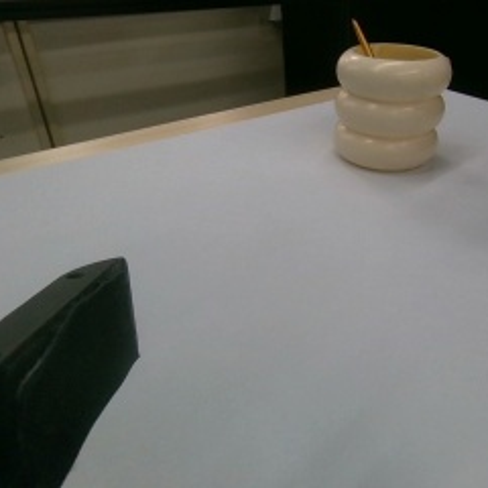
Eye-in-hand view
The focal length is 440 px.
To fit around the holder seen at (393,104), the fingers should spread 0.097m.
